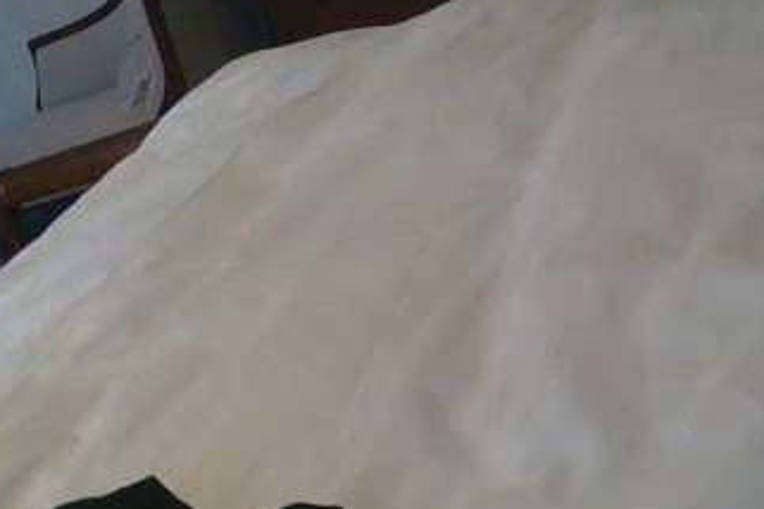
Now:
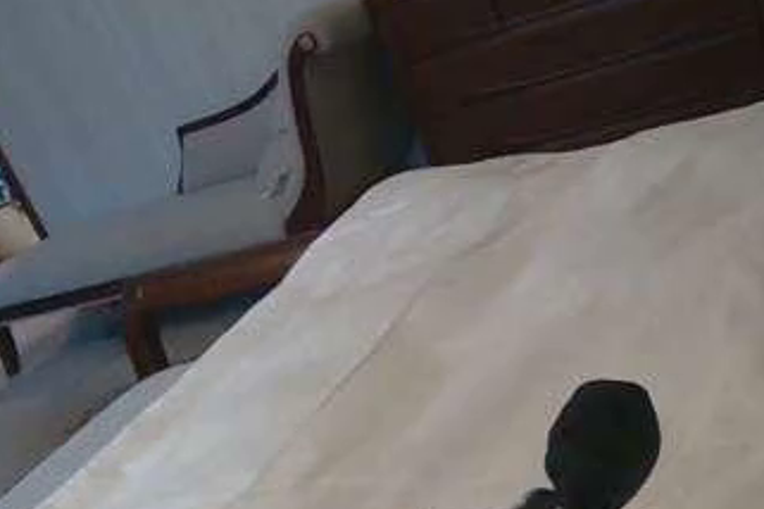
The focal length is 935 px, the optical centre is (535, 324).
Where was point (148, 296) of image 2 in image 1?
[12, 193]
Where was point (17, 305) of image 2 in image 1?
out of view
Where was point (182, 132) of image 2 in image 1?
[33, 46]
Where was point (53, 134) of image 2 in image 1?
out of view
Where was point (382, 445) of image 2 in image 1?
[212, 242]
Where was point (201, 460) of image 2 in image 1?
[60, 278]
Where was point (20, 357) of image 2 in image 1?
out of view
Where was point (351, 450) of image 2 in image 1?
[186, 249]
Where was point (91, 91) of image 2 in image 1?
out of view
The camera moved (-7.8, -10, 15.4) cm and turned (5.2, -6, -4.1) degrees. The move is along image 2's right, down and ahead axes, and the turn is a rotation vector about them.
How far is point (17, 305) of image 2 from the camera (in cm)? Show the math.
In image 1: out of view, so can't triangulate
Depth ≈ 336.8 cm
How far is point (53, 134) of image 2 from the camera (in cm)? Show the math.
In image 1: out of view, so can't triangulate
Depth ≈ 389.6 cm
